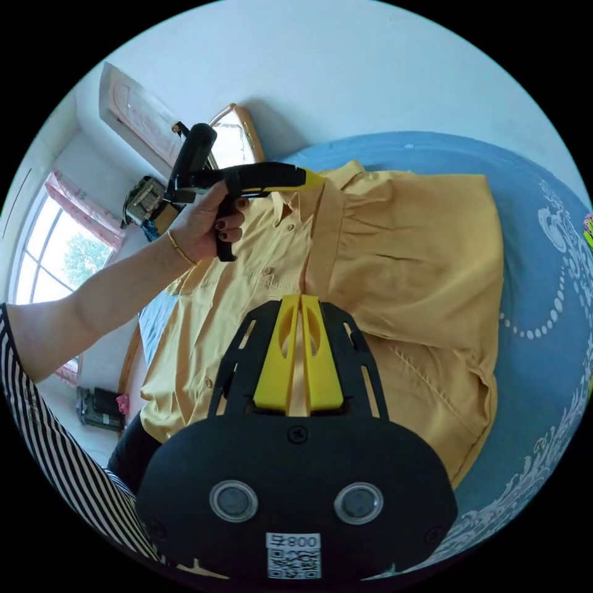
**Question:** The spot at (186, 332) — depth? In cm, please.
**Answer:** Roughly 29.4 centimeters.

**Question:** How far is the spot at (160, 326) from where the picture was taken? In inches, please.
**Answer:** Roughly 15.4 inches.

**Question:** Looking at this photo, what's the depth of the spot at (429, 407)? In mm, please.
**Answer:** I'd estimate 92 millimeters.

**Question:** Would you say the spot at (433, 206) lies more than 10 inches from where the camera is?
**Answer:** No.

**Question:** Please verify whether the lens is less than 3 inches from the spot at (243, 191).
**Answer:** No.

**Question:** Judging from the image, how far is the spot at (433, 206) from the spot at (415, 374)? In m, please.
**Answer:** ~0.181 meters

